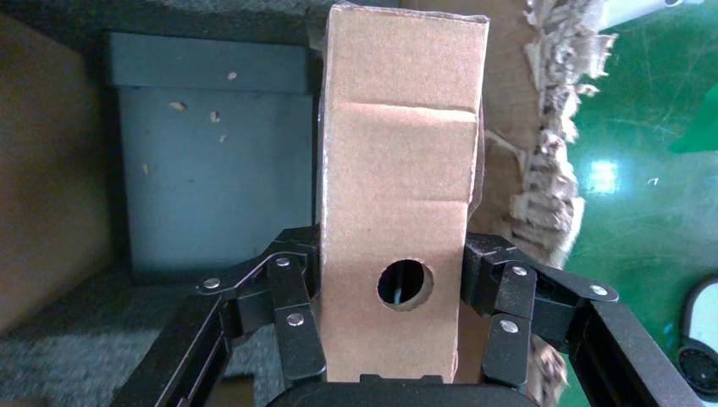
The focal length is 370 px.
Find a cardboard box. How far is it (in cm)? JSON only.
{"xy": [402, 147], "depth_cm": 12.0}
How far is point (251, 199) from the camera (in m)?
0.333
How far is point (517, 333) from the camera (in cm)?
8.6
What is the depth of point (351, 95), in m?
0.116
